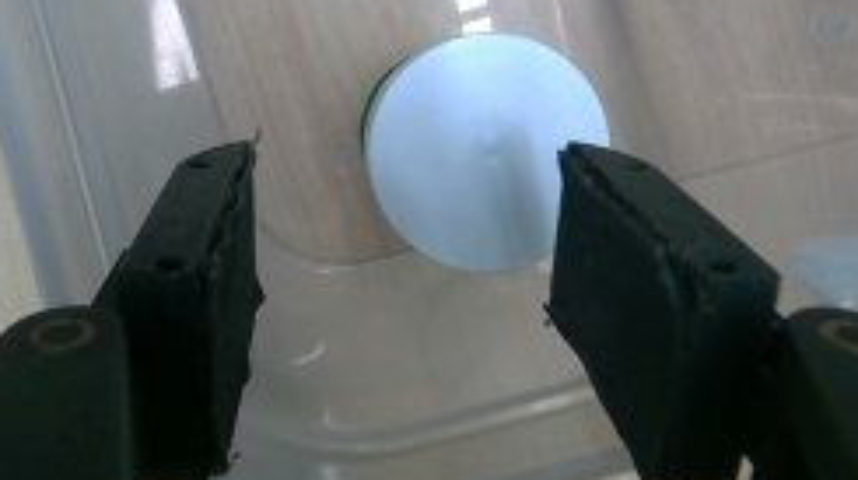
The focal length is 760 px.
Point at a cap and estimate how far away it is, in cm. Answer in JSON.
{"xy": [478, 145], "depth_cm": 11.0}
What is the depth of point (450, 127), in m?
0.110
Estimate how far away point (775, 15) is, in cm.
18.2
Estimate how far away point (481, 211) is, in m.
0.111
